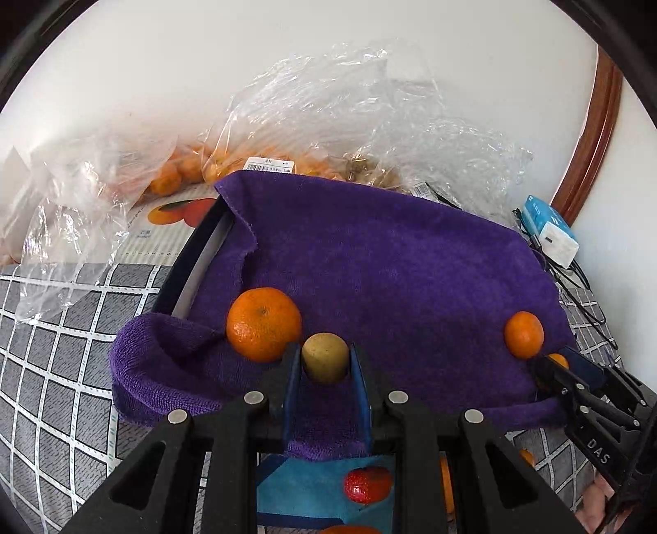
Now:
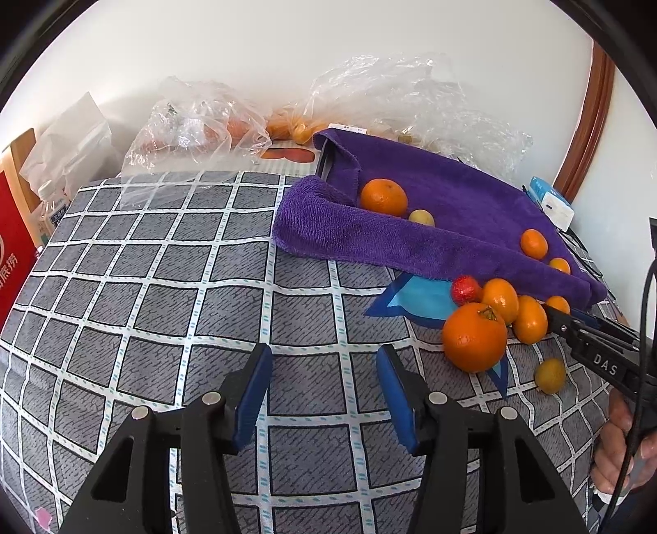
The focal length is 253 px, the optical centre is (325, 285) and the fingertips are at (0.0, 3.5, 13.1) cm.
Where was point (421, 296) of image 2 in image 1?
[296, 487]
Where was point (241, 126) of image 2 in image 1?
[127, 185]
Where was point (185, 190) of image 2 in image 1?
[64, 296]
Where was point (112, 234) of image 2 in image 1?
[18, 349]
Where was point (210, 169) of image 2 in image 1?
[87, 261]
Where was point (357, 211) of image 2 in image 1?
[179, 392]
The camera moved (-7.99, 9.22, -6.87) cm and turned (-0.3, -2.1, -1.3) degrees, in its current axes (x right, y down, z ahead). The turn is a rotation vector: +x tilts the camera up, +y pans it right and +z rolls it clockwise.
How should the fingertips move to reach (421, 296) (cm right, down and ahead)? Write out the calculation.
In image 1: (296, 487)
Lens distortion: too large to triangulate
Depth by eye ≈ 16.4 cm
Right of the camera ≈ 6.6 cm
Down from the camera ≈ 0.8 cm
Offset = (right, down, depth) − fingertips = (6.6, 0.8, 16.4) − (0.0, 3.5, 13.1) = (6.6, -2.7, 3.3) cm
Between the fingers? no
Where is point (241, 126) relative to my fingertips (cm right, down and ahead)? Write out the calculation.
In image 1: (127, 185)
Lens distortion: too large to triangulate
Depth by eye ≈ 23.4 cm
Right of the camera ≈ -9.4 cm
Down from the camera ≈ -18.0 cm
Offset = (right, down, depth) − fingertips = (-9.4, -18.0, 23.4) − (0.0, 3.5, 13.1) = (-9.4, -21.5, 10.3) cm
Between the fingers? no
